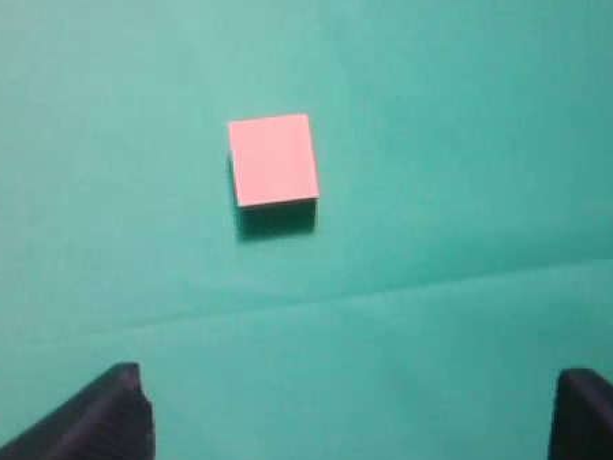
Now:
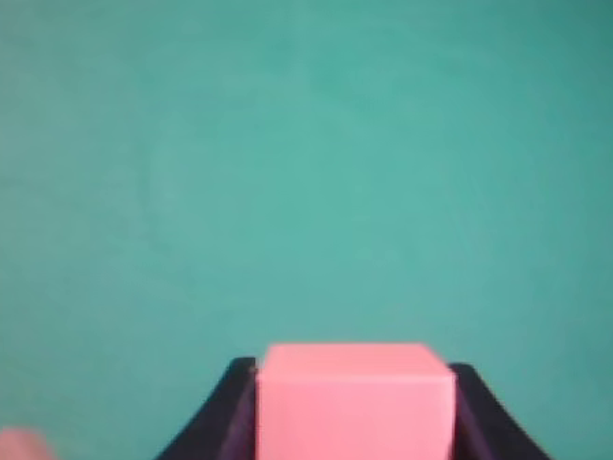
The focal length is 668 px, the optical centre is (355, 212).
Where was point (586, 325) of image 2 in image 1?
[394, 91]
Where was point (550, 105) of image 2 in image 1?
out of view
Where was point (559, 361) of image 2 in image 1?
[363, 142]
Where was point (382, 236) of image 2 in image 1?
[105, 10]
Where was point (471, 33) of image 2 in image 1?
out of view
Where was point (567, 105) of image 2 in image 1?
out of view
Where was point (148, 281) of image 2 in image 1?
out of view
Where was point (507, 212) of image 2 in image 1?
out of view
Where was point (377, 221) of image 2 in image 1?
out of view
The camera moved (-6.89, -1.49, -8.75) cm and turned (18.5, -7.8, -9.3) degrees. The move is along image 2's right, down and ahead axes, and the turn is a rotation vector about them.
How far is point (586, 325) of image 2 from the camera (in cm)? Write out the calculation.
Same point in image 1: (394, 91)
Lens distortion: small
With the camera's turn undone = (394, 91) rotated by (-18.5, 7.8, 9.3) degrees = (488, 323)
Shift in x = 488 - 586 = -98 px
Pixels from centre = 488 - 355 = 133 px
Depth = (focal length * move right - pixels from centre * move ahead) / shift = (668 * (-6.89) - 133 * (-8.75)) / (-98) = (-4602.52 - (-1163.75)) / (-98) = -3438.77 / (-98) = 35.1 cm
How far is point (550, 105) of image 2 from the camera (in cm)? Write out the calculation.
Same point in image 1: out of view, so can't triangulate
Estimated depth ≈ 40.4 cm
